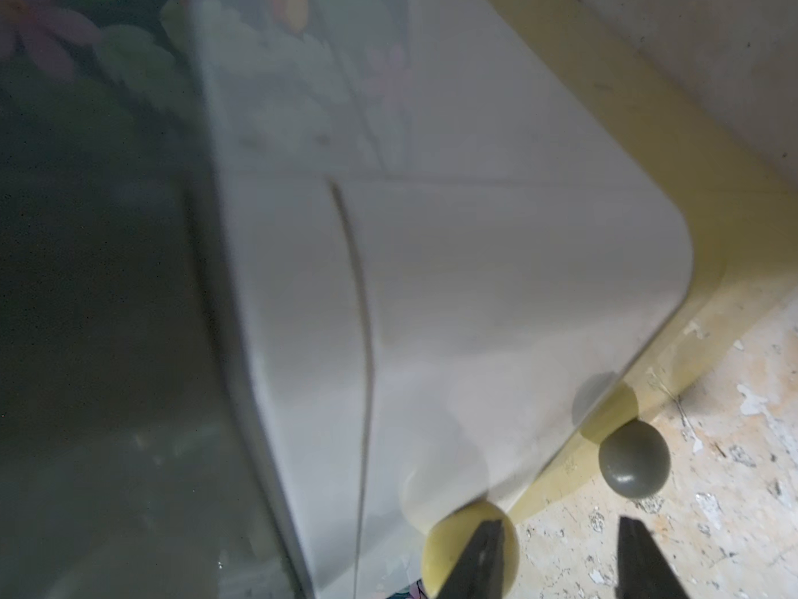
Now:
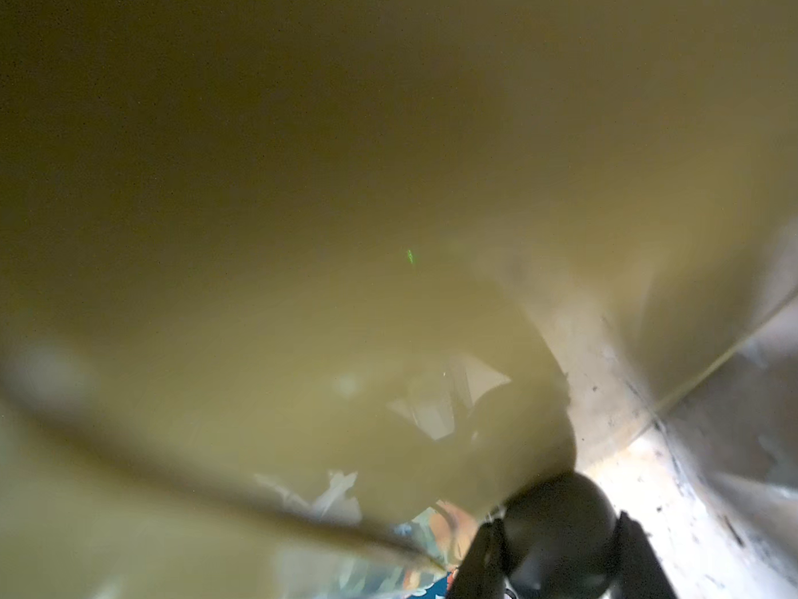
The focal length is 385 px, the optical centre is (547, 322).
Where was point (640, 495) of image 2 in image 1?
hidden
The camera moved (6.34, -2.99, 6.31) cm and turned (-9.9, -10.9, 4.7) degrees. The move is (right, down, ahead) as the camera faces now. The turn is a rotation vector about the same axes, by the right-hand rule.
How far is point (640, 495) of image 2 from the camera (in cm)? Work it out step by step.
In image 1: hidden, so can't triangulate
Estimated depth ≈ 12.6 cm
